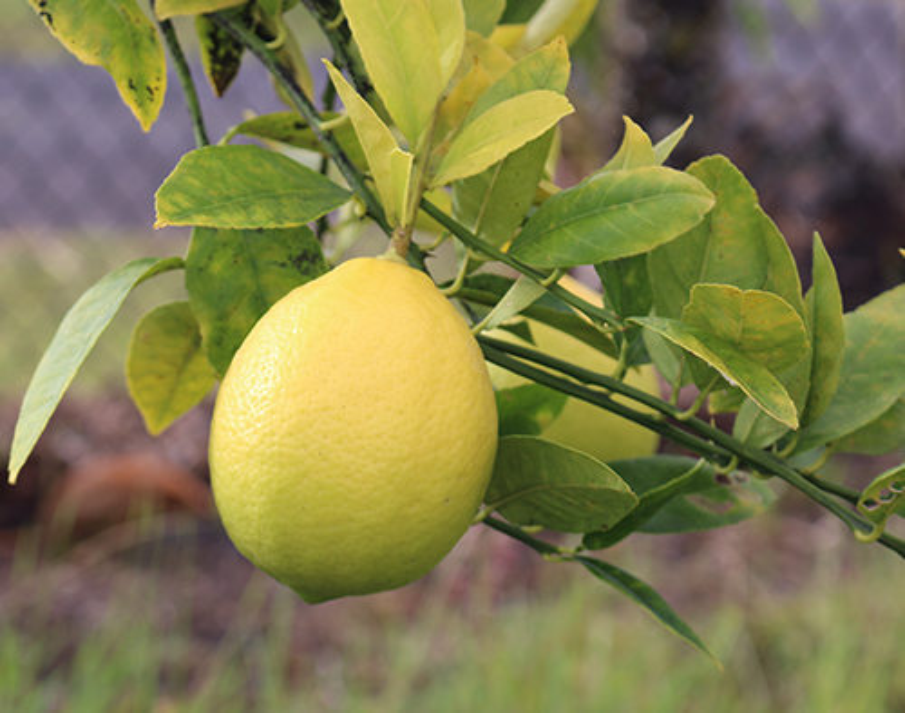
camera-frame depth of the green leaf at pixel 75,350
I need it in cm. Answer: Close to 32.1 centimetres.
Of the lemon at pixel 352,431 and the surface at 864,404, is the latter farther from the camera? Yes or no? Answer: Yes
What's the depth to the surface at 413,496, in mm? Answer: Depth: 303 millimetres.
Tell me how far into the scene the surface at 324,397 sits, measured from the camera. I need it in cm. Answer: It's roughly 30.3 centimetres from the lens.
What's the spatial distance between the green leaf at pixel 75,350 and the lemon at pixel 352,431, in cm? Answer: About 8.0 centimetres, straight-line.
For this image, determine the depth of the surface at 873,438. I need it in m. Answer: It's about 0.362 metres away.
